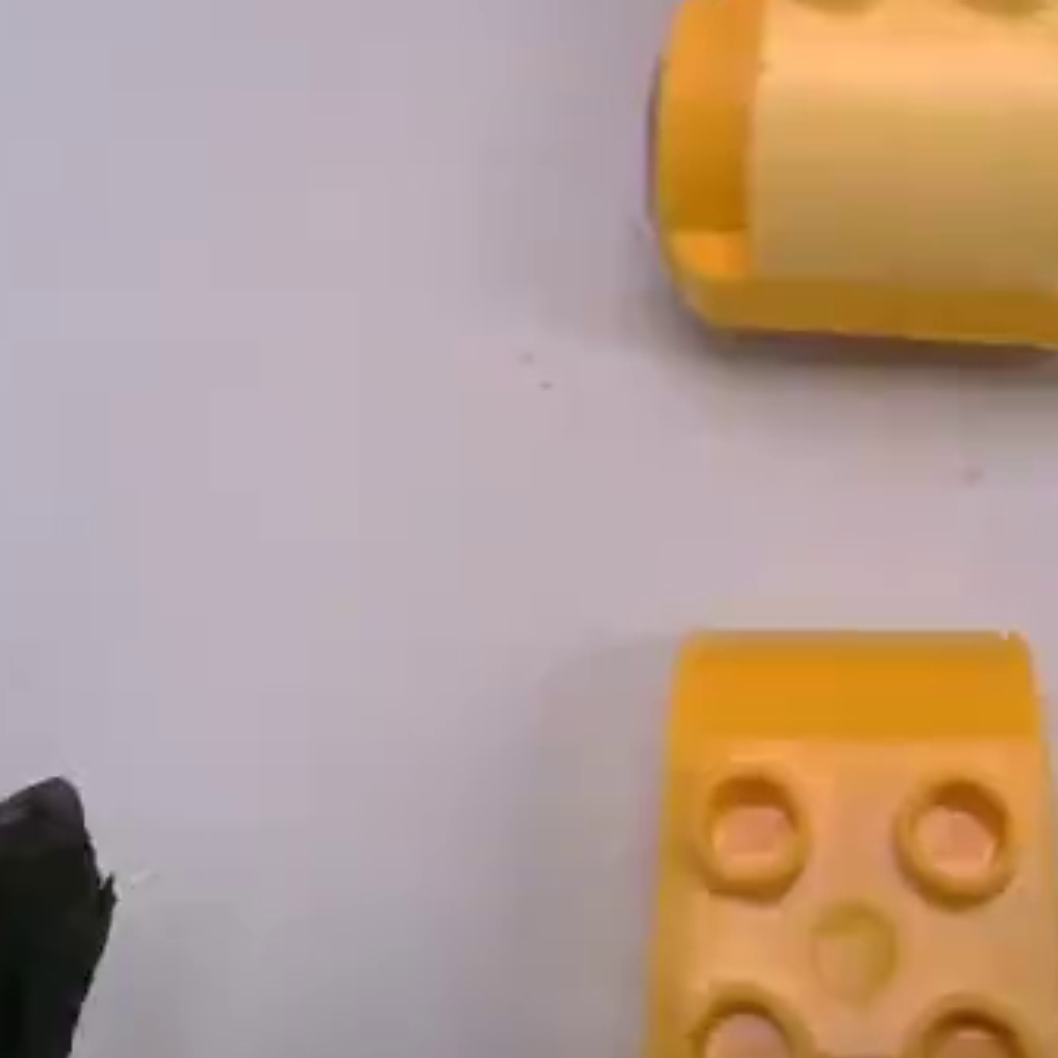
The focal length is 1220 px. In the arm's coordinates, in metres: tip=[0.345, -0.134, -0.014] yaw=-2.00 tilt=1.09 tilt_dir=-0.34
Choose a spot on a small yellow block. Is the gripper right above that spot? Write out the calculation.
Small yellow block: pixel (853, 881)
Going straight down, the gripper lands at: (697, 854)
Gap right in the picture ≈ 0.012 m
Gap up in the picture ≈ -0.002 m
Picture right, in the arm's axes = (cos(yaw), sin(yaw)) = (cos(-2.00), sin(-2.00)) = (-0.416, -0.909)
Picture up, in the arm's axes = (-sin(yaw), cos(yaw)) = (0.909, -0.416)
Move = gap right · picture right + gap up · picture up = 0.012 · (-0.416, -0.909) + (-0.002) · (0.909, -0.416) = (-0.007, -0.010) m
Target = tip + move = (0.345, -0.134) + (-0.007, -0.010) = (0.338, -0.144) m
Distance to move = √((-0.007)² + (-0.010)²) = 0.012 m
Lined up (within 0.02 m)? 0.012 < 0.02, so yes
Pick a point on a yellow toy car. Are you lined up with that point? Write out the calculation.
Yellow toy car: pixel (925, 173)
Going straight down, the gripper lands at: (697, 854)
Gap right in the picture ≈ 0.025 m
Gap up in the picture ≈ 0.062 m
Picture right, in the arm's axes = (cos(yaw), sin(yaw)) = (cos(-2.00), sin(-2.00)) = (-0.416, -0.909)
Picture up, in the arm's axes = (-sin(yaw), cos(yaw)) = (0.909, -0.416)
Move = gap right · picture right + gap up · picture up = 0.025 · (-0.416, -0.909) + 0.062 · (0.909, -0.416) = (0.046, -0.049) m
Target = tip + move = (0.345, -0.134) + (0.046, -0.049) = (0.391, -0.183) m
Distance to move = √(0.046² + (-0.049)²) = 0.067 m
Lined up (within 0.02 m)? 0.067 ≥ 0.02, so no
